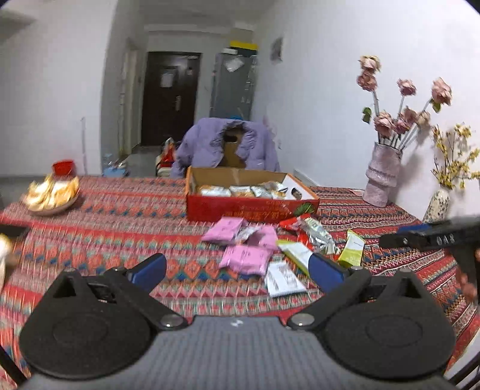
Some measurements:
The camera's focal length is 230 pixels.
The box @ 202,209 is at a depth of 0.494 m.
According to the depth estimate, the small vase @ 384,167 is 0.698 m from the camera.
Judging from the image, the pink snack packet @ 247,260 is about 0.080 m long.
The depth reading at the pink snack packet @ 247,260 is 0.373 m.
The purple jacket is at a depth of 1.328 m.
